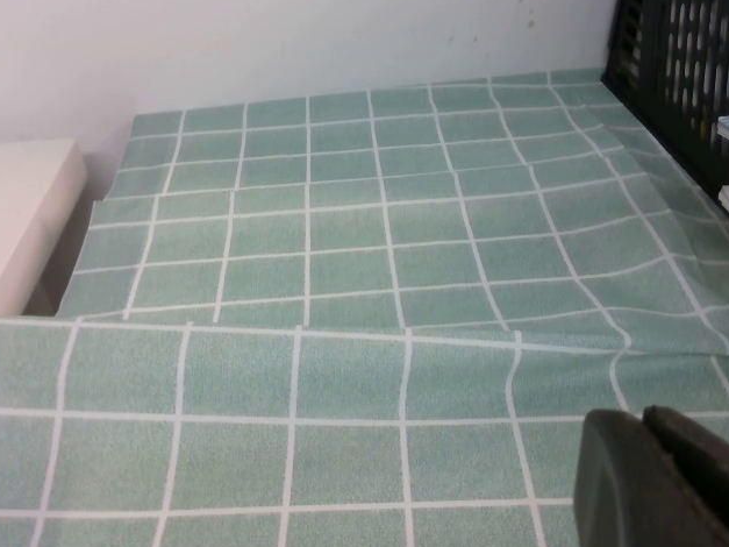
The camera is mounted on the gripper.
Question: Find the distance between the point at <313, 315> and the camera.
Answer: 375 mm

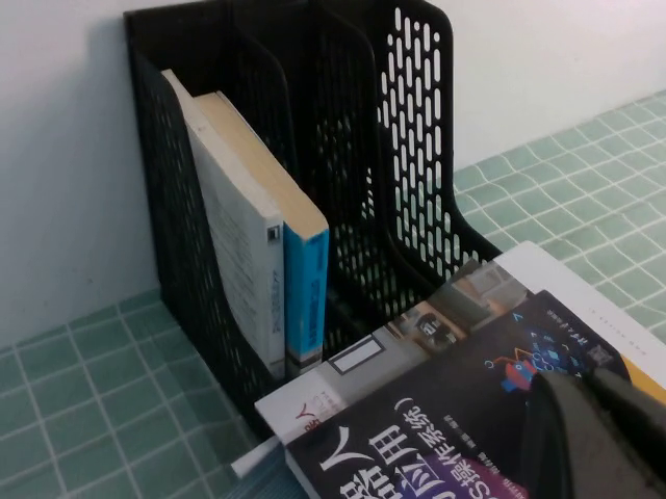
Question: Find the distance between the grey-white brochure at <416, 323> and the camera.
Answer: 492 mm

